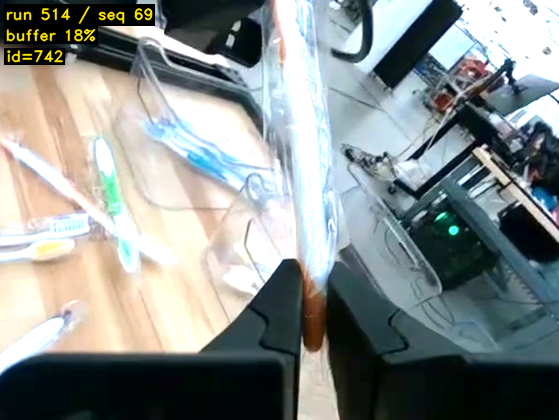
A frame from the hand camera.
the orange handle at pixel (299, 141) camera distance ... 0.10 m.
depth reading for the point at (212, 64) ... 0.71 m.
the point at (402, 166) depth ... 3.56 m.
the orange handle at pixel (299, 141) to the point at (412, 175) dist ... 3.67 m.
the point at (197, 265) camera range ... 0.39 m.
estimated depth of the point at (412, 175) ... 3.54 m.
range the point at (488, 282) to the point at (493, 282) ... 0.04 m.
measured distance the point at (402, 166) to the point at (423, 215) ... 0.64 m.
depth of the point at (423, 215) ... 3.10 m.
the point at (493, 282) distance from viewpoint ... 3.20 m.
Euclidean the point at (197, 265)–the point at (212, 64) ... 0.46 m.
